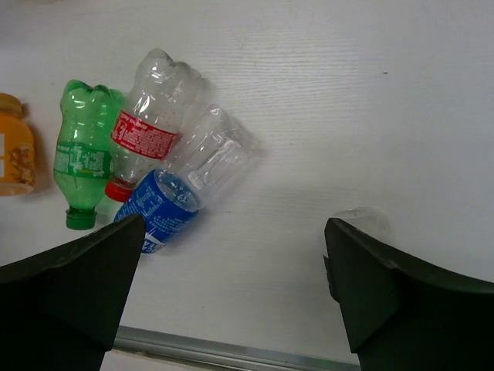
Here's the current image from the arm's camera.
(1) If I jog the gripper right, will it be heading away from the orange bottle near column 16, row 135?
Solution: yes
(2) Which way sideways should the red label move so that it sits halfway across the photo horizontally?
Solution: right
(3) keeping the gripper still, which horizontal direction in the frame should the green bottle near column 89, row 108 go to line up with it?
Solution: right
